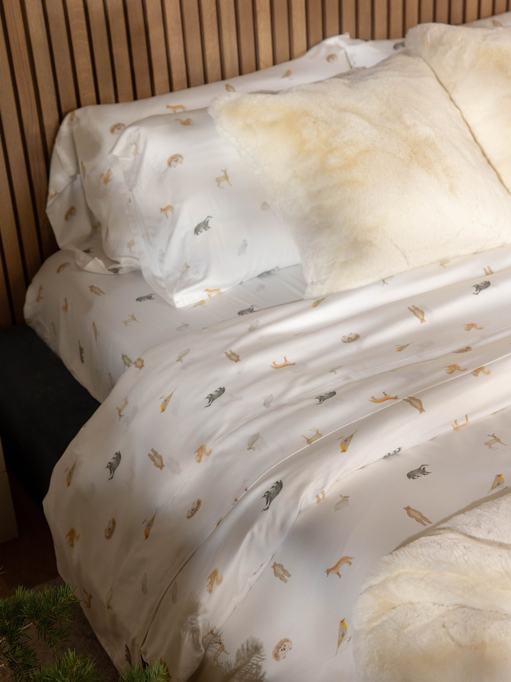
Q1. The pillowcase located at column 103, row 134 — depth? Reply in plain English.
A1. The pillowcase located at column 103, row 134 sits about 2.34 meters away.

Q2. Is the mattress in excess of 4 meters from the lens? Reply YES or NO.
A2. NO

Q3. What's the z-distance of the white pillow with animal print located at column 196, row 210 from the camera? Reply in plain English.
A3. 2.20 meters, roughly.

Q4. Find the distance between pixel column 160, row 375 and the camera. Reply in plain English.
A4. I'd estimate 1.92 meters.

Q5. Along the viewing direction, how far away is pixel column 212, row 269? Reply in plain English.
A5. Estimated at 2.20 meters.

